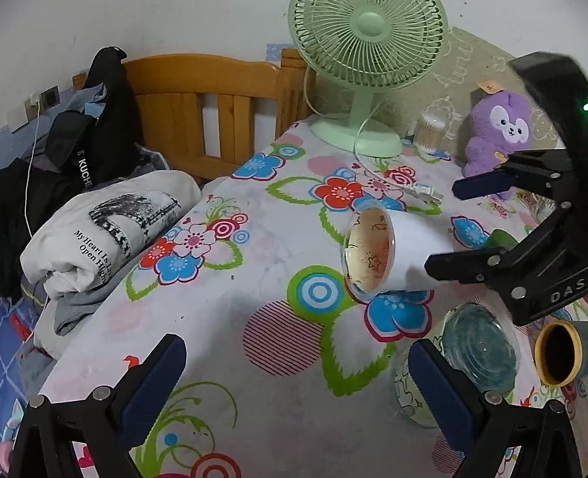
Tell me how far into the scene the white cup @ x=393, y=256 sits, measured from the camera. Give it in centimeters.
17.5 centimetres from the camera.
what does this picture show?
robot grippers over a flower-patterned table with a fan, some containers and a purple plush toy, next to a pile of clothes.
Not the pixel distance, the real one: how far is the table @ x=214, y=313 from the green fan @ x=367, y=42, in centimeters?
That's roughly 35.4 centimetres.
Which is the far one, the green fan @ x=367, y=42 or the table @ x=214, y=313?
The green fan, I'd say.
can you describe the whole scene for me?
a table with a colorful floral cloth holds a pale green fan, a white cylindrical container lying on its side, and a few other containers, with a purple plush toy near the back. black robot gripper parts reach in from the bottom and the right. on the left there's a wooden chair or bench with clothes and a black bag piled around it.
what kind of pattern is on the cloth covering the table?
colorful flowers, circles and green hearts
